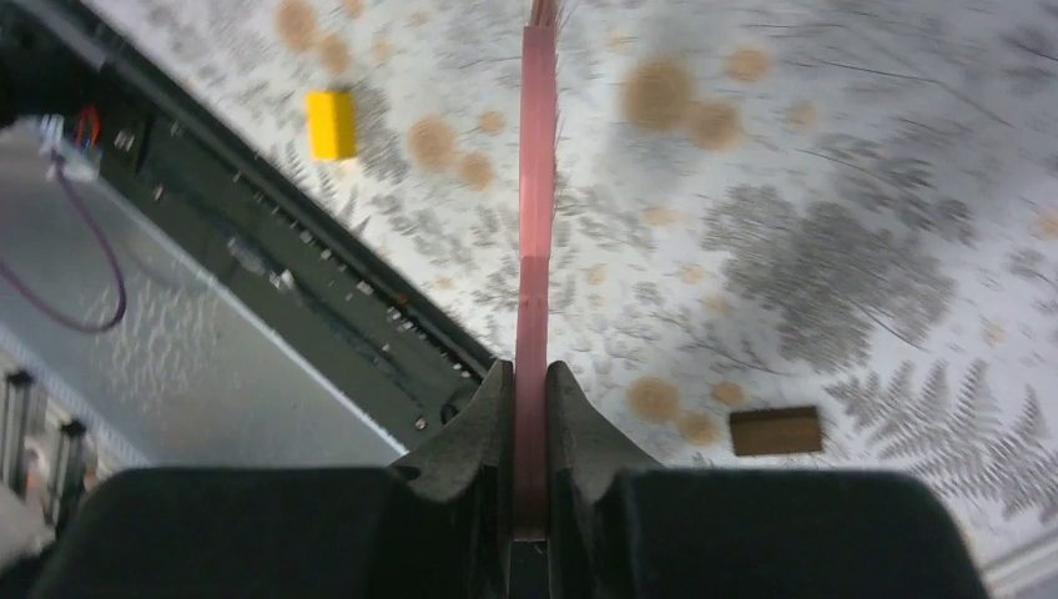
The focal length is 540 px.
Query: What's the real length of the yellow brick, longest dimension?
A) 5.0 centimetres
B) 7.9 centimetres
Result: A
Query: Does the yellow brick measure less than 2 centimetres from side to side?
A) Yes
B) No
Result: B
Query: depth of the yellow brick
A) 17.2 centimetres
B) 41.0 centimetres
C) 26.5 centimetres
D) 63.3 centimetres
Result: B
